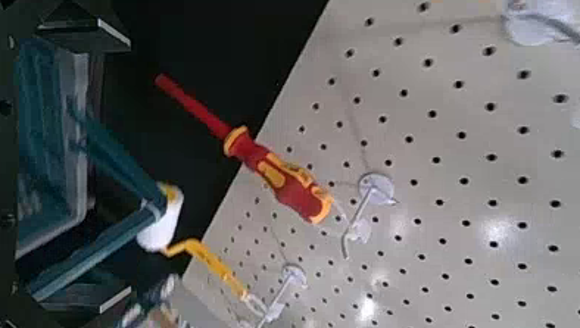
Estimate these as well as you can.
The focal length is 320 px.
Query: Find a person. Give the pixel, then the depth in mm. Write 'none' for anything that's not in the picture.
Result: none
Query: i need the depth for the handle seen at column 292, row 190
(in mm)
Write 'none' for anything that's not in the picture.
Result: 236
